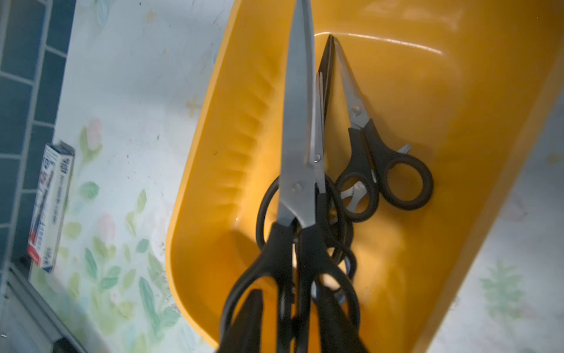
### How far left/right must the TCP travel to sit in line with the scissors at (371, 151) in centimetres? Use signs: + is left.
-6.6

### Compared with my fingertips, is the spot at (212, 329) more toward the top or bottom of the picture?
bottom

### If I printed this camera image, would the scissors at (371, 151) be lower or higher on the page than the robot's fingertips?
higher

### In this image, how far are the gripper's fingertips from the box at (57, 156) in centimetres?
39.7

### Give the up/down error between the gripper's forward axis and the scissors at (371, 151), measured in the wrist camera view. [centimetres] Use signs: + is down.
-3.9

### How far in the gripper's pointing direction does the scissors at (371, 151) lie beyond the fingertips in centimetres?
8.3

